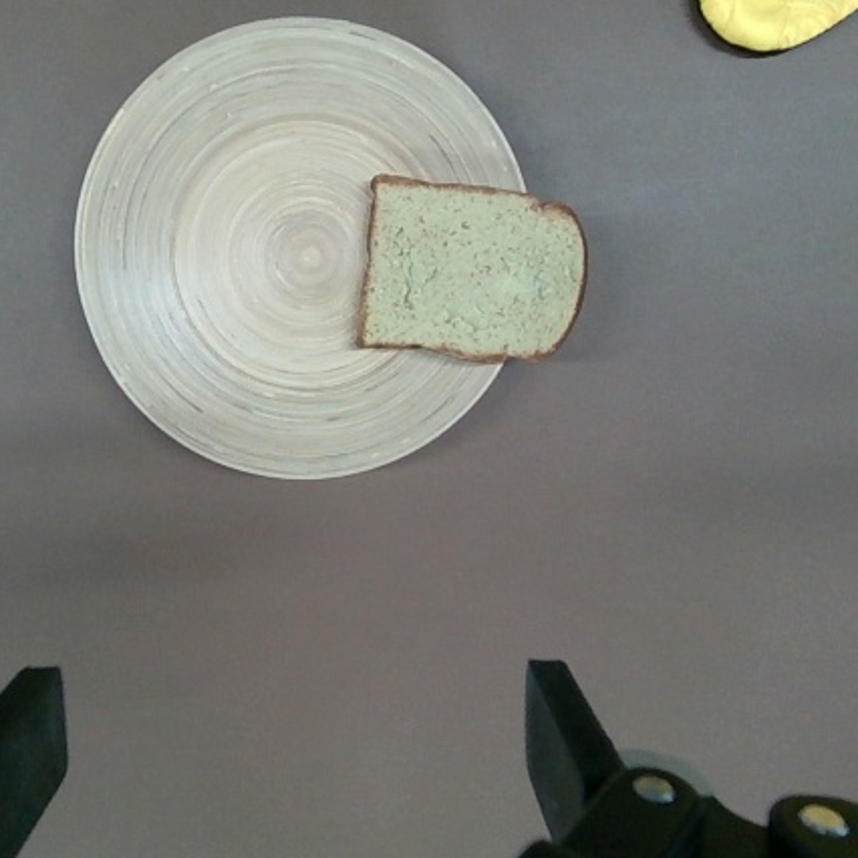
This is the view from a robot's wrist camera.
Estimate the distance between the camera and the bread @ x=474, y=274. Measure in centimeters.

50.2 cm

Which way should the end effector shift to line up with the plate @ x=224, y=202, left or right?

left

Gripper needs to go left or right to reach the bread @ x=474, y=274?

right

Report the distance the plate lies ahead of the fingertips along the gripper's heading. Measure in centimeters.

38.5 cm

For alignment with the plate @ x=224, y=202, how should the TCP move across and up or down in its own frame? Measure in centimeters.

left 7.5 cm and up 15.3 cm

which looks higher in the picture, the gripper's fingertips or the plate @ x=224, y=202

the plate @ x=224, y=202

